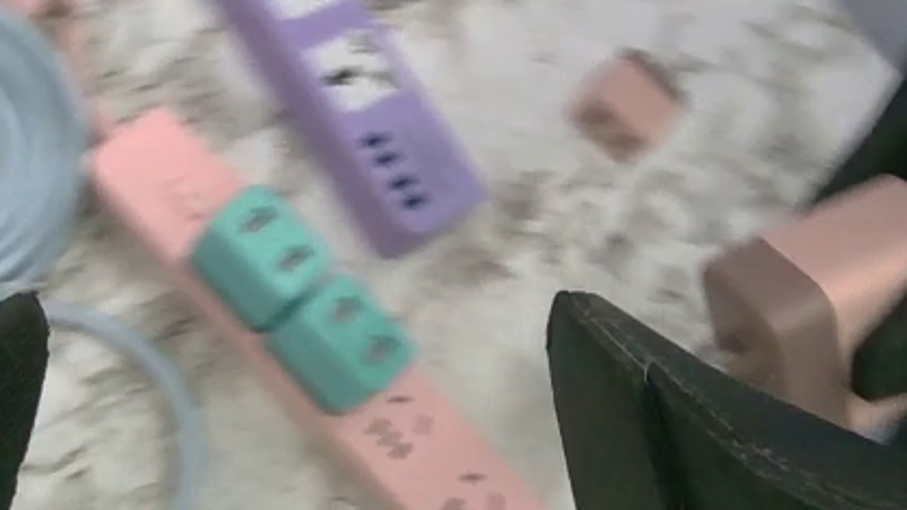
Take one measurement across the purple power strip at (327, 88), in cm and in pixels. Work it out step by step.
True size ≈ 5.7 cm
Edge pixels: (289, 113), (394, 45)
Apparent size = √((394 - 289)² + (113 - 45)²) = 125 px
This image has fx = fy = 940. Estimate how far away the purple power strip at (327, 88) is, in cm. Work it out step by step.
Depth = focal length · true size / apparent size = 940 · 5.7 / 125 = 42.9 cm
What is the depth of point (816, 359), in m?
0.176
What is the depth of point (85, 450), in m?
0.343
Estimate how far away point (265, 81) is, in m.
0.428
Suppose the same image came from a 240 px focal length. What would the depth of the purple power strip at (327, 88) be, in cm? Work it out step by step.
Depth = focal length · true size / apparent size = 240 · 5.7 / 125 = 10.9 cm
